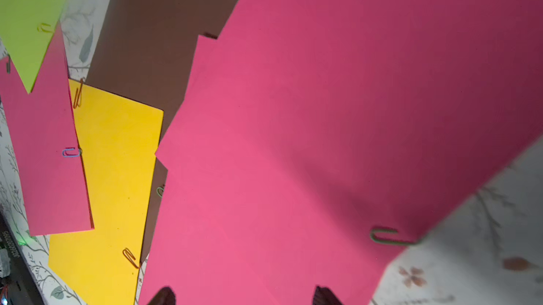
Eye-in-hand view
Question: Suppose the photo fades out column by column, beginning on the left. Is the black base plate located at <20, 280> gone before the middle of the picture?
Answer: yes

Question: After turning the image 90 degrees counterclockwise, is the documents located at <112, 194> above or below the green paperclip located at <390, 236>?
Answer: below

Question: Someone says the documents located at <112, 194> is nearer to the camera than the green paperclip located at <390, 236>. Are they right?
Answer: no

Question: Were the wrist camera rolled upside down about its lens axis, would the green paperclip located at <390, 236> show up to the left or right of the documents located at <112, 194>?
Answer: left

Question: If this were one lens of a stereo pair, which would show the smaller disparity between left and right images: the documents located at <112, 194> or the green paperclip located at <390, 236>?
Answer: the documents

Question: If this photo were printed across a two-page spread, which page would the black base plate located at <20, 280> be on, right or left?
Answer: left

